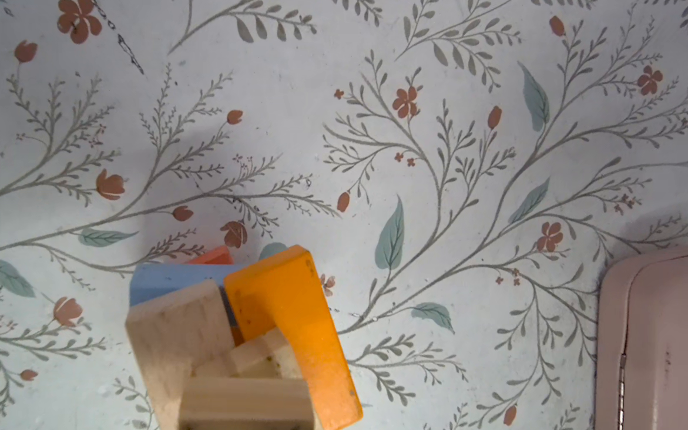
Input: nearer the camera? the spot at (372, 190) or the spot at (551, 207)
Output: spot at (372, 190)
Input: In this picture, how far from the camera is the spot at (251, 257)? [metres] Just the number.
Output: 0.174
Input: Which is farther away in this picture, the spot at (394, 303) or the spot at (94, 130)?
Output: spot at (394, 303)
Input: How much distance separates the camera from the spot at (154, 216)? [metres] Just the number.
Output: 0.155
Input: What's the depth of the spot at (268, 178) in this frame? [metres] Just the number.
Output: 0.174
